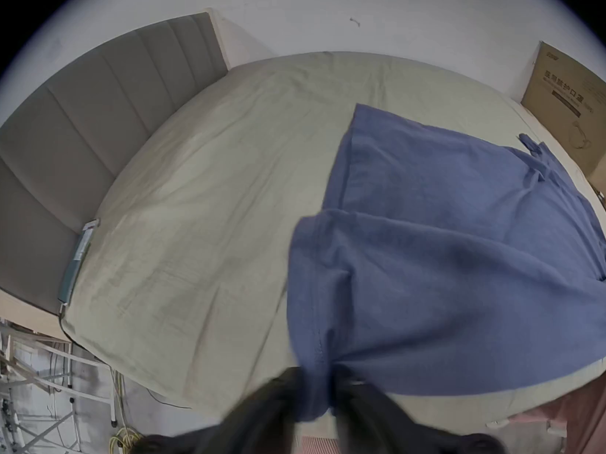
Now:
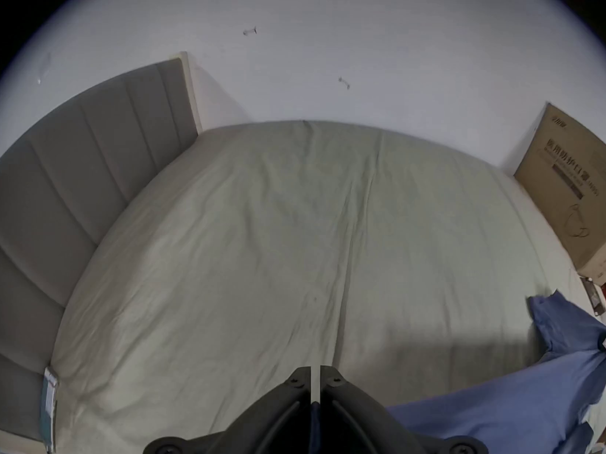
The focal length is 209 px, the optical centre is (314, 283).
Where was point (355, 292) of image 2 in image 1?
[387, 106]
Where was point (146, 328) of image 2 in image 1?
[216, 137]
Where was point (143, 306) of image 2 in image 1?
[213, 130]
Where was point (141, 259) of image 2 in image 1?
[205, 117]
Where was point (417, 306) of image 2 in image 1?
[435, 118]
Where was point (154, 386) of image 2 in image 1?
[222, 159]
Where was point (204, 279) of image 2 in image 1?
[269, 107]
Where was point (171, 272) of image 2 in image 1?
[238, 112]
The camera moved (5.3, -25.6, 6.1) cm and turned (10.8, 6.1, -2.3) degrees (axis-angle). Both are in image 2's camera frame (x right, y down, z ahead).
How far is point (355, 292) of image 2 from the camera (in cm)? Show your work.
Same point in image 1: (387, 106)
Lens distortion: too large to triangulate
Estimated depth ≈ 26.7 cm
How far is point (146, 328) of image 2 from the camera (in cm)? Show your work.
Same point in image 1: (216, 137)
Lens distortion: too large to triangulate
Estimated depth ≈ 22.6 cm
